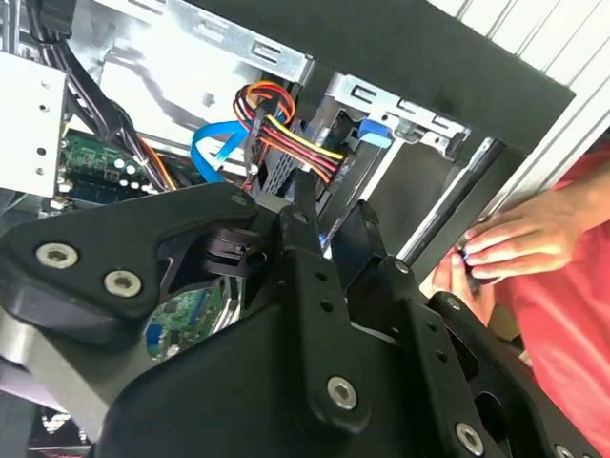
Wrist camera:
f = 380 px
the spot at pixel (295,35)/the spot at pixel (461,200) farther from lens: the spot at pixel (461,200)
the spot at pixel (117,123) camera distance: 207 millimeters
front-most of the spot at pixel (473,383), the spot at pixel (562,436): the spot at pixel (562,436)
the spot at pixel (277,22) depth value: 139 millimeters
